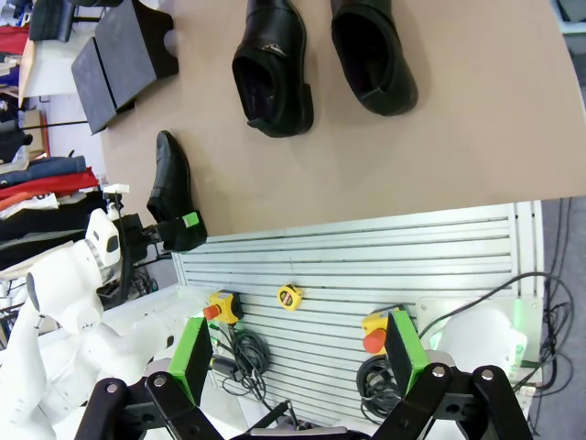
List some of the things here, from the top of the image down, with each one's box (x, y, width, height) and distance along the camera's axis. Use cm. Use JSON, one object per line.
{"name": "dark gray shoe stand", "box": [71, 0, 108, 134], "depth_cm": 62.6}
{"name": "blue jeans", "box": [0, 156, 86, 32], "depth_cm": 146.1}
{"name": "red garment", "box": [0, 168, 98, 32], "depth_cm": 148.7}
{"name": "red garment", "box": [0, 192, 35, 19], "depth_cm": 124.9}
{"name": "yellow tape measure", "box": [277, 284, 25, 27], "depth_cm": 78.1}

